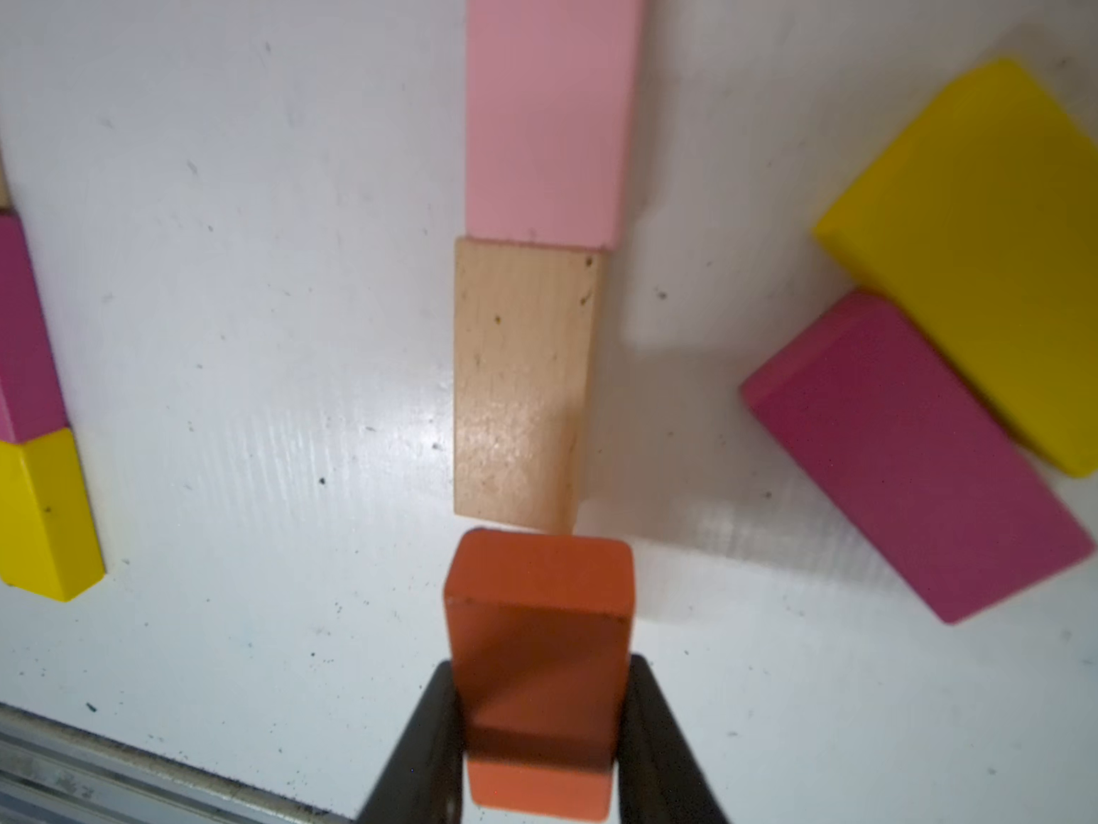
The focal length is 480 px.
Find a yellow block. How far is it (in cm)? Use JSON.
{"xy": [26, 481], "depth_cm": 14.8}
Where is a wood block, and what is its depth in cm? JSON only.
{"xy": [528, 291], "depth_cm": 9.6}
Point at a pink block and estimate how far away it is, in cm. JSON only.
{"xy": [864, 403], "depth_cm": 8.9}
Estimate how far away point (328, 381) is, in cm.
12.5
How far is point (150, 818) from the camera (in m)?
0.220
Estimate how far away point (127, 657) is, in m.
0.182
